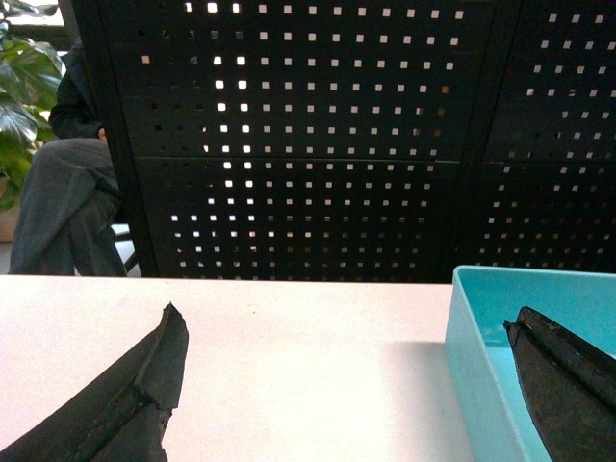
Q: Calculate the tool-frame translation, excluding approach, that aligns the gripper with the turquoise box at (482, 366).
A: right: 11.7 cm, down: 16.1 cm
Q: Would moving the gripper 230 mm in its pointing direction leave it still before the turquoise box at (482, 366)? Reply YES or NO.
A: NO
